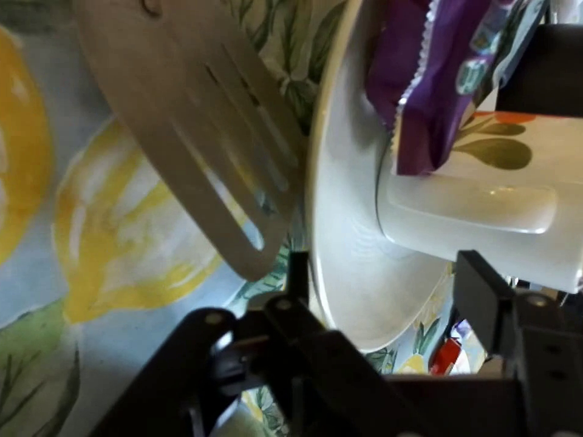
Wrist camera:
Q: Which is the more faraway one, the spot at pixel 535,371 or the spot at pixel 357,291?
1. the spot at pixel 535,371 2. the spot at pixel 357,291
A: 2
Q: How far back from the lens is the white plate at 351,255?
1. 230 mm 2. 106 mm
A: 1
Q: Estimate the camera's range to the spot at pixel 429,62.
1. 272 mm 2. 492 mm 3. 151 mm
A: 3
Q: What depth would a depth sensor at the camera report for the spot at pixel 173,260?
1. 162 mm 2. 22 mm 3. 42 mm 4. 83 mm
A: 1
Q: Is the spot at pixel 517,364 further back in the scene than the spot at pixel 224,153?
1. No 2. Yes
A: 1
